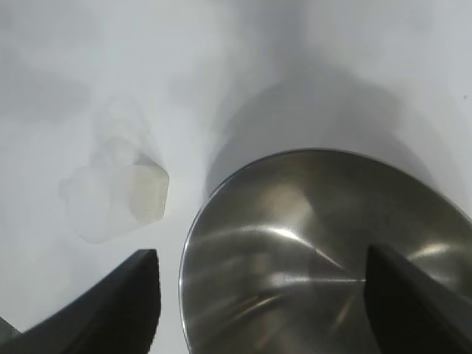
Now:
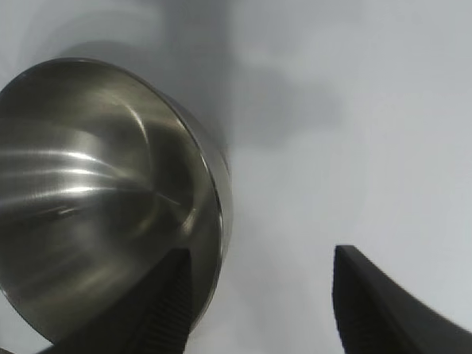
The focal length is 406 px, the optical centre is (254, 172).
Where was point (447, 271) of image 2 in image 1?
out of view
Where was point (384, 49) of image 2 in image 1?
out of view
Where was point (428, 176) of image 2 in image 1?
out of view
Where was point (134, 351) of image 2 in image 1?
on the gripper
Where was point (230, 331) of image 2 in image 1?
out of view
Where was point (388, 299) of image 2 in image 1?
on the gripper
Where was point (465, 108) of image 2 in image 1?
out of view
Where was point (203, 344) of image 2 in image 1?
out of view
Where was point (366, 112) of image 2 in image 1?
out of view
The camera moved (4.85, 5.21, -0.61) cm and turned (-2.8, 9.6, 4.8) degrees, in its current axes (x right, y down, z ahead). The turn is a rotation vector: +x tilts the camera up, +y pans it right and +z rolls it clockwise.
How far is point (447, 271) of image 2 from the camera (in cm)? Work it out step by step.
Same point in image 1: out of view, so can't triangulate
Estimated depth ≈ 29.2 cm
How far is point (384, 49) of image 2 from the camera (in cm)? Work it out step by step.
Same point in image 1: out of view, so can't triangulate
Estimated depth ≈ 29.2 cm
